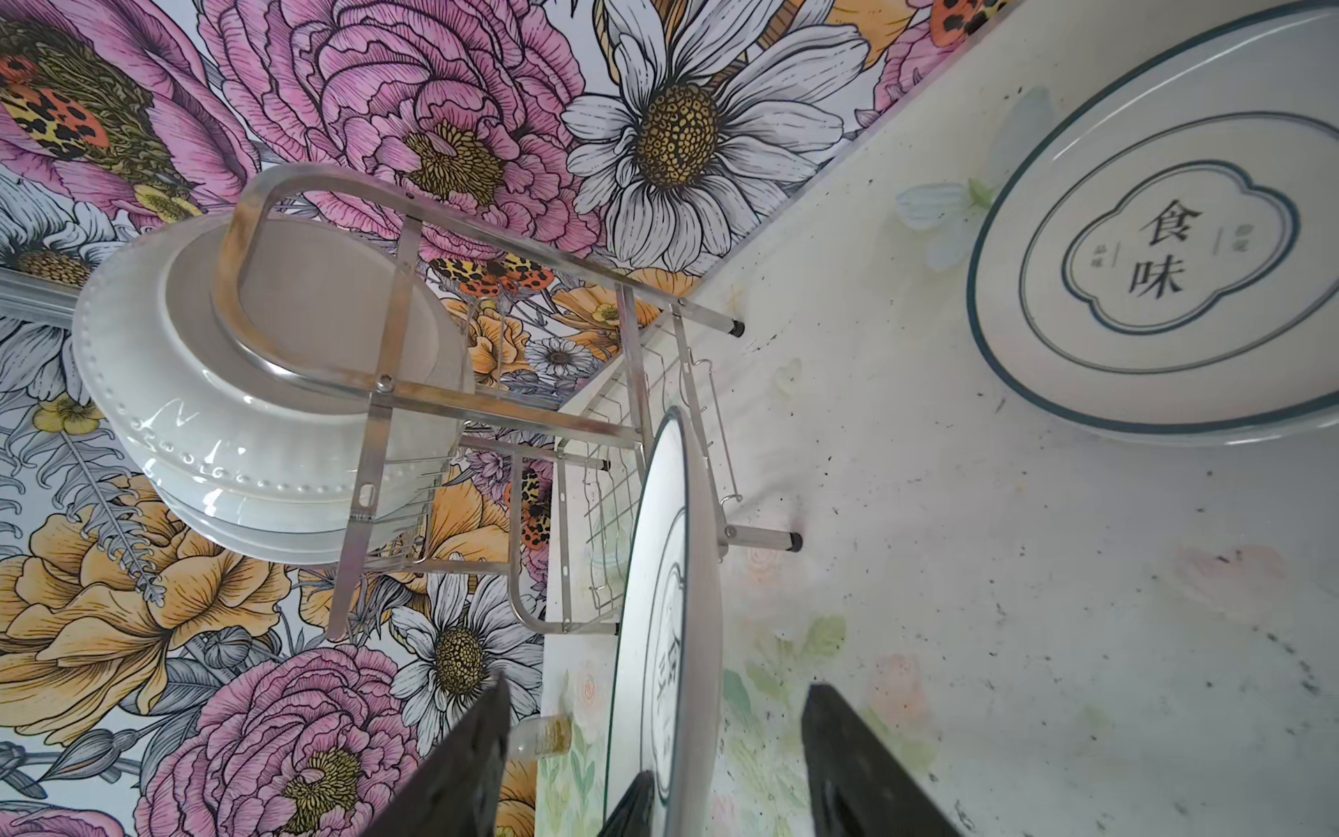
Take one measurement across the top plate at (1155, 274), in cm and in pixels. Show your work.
Real size ≈ 18.3 cm
Edge pixels: (1153, 59), (1153, 437)
Size in the image = 437 − 59 = 378 px
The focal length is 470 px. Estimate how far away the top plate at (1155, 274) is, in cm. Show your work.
Depth = focal length × real size ÷ size in the image = 470 × 18.3 ÷ 378 = 22.8 cm
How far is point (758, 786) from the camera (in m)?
0.405
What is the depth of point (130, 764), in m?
0.581
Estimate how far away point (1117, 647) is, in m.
0.238
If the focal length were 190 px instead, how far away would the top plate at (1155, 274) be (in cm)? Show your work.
Depth = focal length × real size ÷ size in the image = 190 × 18.3 ÷ 378 = 9.2 cm
